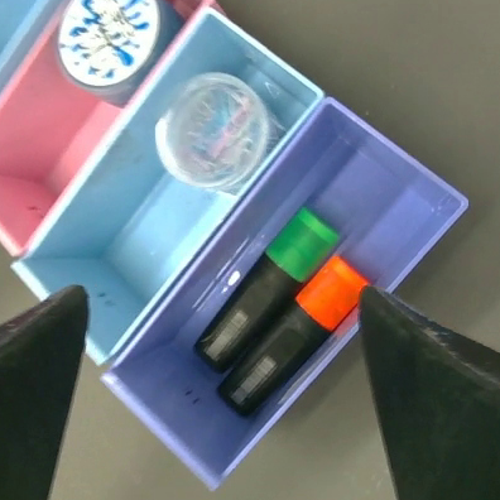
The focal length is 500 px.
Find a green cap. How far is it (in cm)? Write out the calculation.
Position in the image: (307, 239)
Edge pixels: (282, 269), (323, 221)
Span in the image = √((323 - 282)² + (269 - 221)²) = 63 px
Actual span ≈ 3.4 cm
Distance = focal length × actual span / span in the image = 500 × 3.4 / 63 = 27.0 cm
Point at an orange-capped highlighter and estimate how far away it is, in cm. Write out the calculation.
Position in the image: (327, 301)
Edge pixels: (233, 407), (354, 269)
Span in the image = √((354 - 233)² + (407 - 269)²) = 184 px
Actual span ≈ 10.4 cm
Distance = focal length × actual span / span in the image = 500 × 10.4 / 184 = 28.3 cm
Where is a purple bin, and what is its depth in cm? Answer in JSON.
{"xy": [389, 206], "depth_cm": 27.1}
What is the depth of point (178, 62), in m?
0.244
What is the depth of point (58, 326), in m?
0.122
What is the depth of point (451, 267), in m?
0.263
